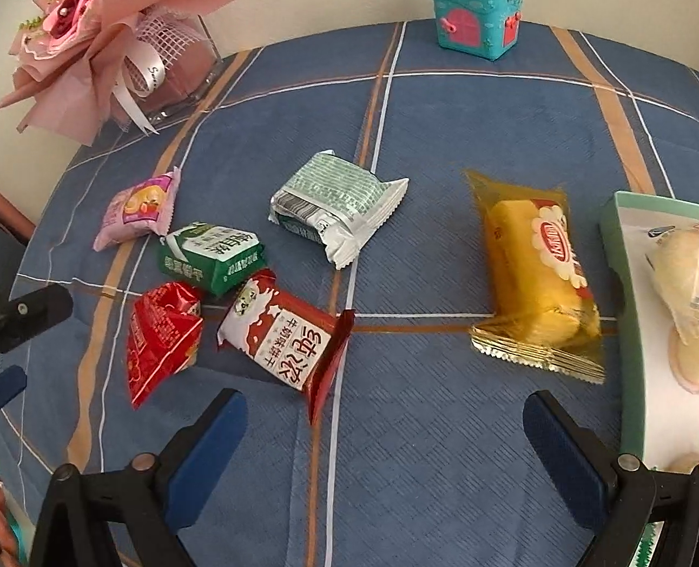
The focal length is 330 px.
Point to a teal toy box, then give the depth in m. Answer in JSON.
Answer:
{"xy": [477, 15], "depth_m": 0.218}

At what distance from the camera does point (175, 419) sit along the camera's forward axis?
184 millimetres

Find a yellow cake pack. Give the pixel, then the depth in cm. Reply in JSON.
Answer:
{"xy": [536, 275], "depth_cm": 12.1}

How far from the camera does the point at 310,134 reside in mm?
255

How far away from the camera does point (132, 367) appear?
0.161 metres

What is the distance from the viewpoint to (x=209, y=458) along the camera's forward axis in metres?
0.077

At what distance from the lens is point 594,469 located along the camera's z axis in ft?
0.178

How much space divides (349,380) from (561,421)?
0.112 metres

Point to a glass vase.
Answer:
(187, 75)

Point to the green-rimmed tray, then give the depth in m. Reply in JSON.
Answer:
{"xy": [628, 324], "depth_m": 0.122}

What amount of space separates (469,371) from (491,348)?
1.41 inches

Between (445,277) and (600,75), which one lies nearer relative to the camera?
(445,277)

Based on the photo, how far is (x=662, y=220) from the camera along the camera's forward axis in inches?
5.34

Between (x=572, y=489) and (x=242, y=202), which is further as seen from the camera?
(x=242, y=202)

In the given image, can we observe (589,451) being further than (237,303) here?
No

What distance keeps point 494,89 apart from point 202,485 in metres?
0.317

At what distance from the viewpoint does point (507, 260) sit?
0.137 m

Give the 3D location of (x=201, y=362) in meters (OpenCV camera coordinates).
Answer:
(-0.096, 0.050, 0.196)

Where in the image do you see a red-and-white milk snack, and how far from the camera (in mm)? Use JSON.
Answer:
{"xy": [285, 340], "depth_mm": 162}

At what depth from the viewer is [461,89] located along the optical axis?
0.238m

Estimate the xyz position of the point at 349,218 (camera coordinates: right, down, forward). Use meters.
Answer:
(0.000, -0.036, 0.182)

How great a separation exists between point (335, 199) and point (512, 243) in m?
0.100
